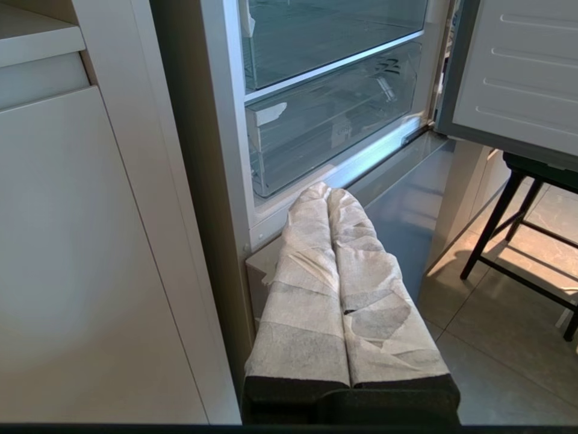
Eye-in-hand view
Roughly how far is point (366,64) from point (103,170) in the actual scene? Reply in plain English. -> Roughly 0.462 metres.
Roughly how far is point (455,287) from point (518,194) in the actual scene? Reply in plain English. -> Roughly 0.740 metres.
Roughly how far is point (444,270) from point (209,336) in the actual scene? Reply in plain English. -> Roughly 1.277 metres.
